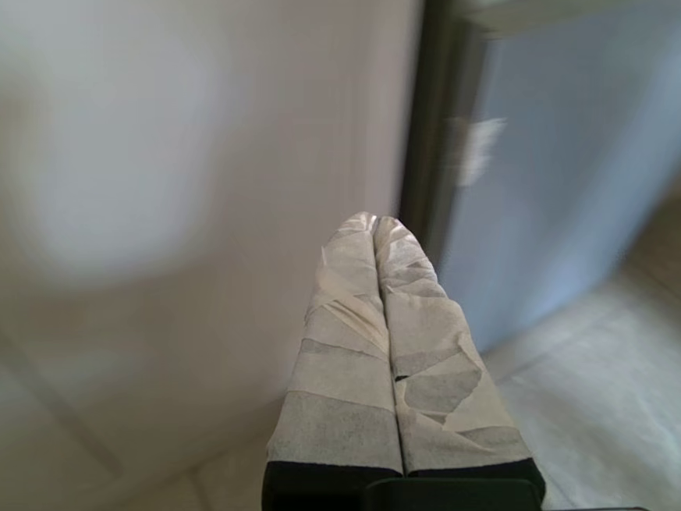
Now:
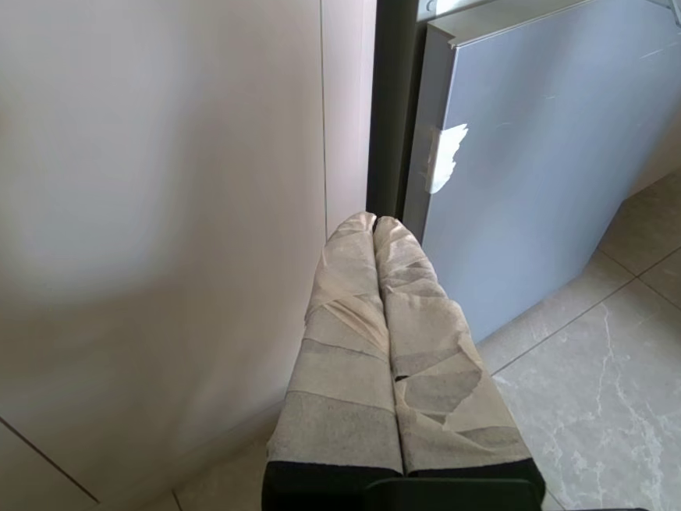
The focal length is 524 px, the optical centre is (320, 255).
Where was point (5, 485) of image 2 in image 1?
[38, 449]
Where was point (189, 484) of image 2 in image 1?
[209, 464]
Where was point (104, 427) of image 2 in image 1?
[133, 399]
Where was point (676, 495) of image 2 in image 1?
out of view
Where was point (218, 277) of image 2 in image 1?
[250, 259]
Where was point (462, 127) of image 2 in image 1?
[496, 121]
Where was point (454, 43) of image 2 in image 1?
[490, 36]
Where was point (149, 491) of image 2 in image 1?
[170, 468]
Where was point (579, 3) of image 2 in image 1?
[619, 2]
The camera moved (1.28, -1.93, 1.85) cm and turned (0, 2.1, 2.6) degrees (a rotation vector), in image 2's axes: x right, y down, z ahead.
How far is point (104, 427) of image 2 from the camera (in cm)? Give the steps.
Same point in image 1: (133, 399)
Lens distortion: small
With the camera's turn undone = (133, 399) rotated by (0, -2.1, -2.6) degrees = (118, 410)
Parallax in y = 410 - 427 = -17 px
Pixels from centre = 410 - 255 = 155 px
Depth = (focal length * move down - pixels from centre * move ahead) / parallax = (524 * (-1.93) - 155 * 1.85) / (-17) = (-1011.32 - 286.75) / (-17) = -1298.07 / (-17) = 76.4 cm
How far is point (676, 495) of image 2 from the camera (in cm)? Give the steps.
Same point in image 1: out of view, so can't triangulate
Depth by eye: about 99.8 cm
